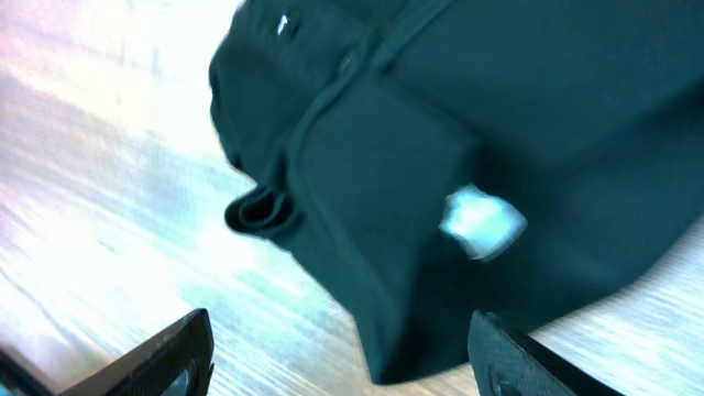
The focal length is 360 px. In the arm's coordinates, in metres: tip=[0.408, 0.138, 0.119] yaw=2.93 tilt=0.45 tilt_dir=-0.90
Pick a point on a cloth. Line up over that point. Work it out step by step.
Cloth: pixel (585, 94)
Going straight down, the gripper lands at: (425, 225)
Error right in the picture: about 0.074 m
Error up in the picture: about 0.071 m
Picture right, in the arm's axes = (cos(yaw), sin(yaw)) = (cos(2.93), sin(2.93)) = (-0.978, 0.210)
Picture up, in the arm's axes = (-sin(yaw), cos(yaw)) = (-0.210, -0.978)
Move = error right * picture right + error up * picture up = 0.074 * (-0.978, 0.210) + 0.071 * (-0.210, -0.978) = (-0.087, -0.054) m
Target = tip + move = (0.408, 0.138) + (-0.087, -0.054) = (0.321, 0.084) m
Length of the move = sqrt((-0.087)^2 + (-0.054)^2) = 0.102 m
Already lined up (within 0.02 m)? 0.102 >= 0.02, so no
